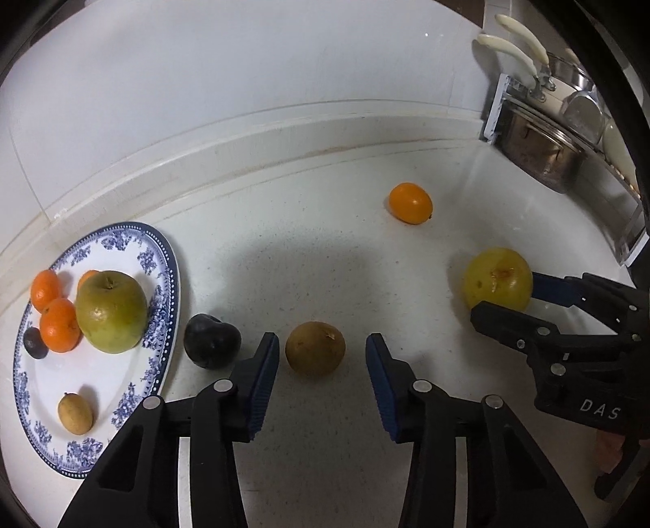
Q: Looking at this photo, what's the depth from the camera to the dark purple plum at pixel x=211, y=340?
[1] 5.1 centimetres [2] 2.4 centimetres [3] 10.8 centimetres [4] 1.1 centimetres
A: 3
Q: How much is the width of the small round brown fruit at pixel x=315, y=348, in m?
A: 0.027 metres.
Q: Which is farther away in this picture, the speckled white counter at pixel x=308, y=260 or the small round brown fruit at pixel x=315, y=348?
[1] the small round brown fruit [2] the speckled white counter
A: 2
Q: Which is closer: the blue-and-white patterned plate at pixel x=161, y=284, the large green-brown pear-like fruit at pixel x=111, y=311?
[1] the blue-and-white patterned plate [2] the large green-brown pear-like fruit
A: 2
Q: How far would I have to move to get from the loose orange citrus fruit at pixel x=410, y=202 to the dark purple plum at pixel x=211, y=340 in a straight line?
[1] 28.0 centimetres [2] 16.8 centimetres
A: 2
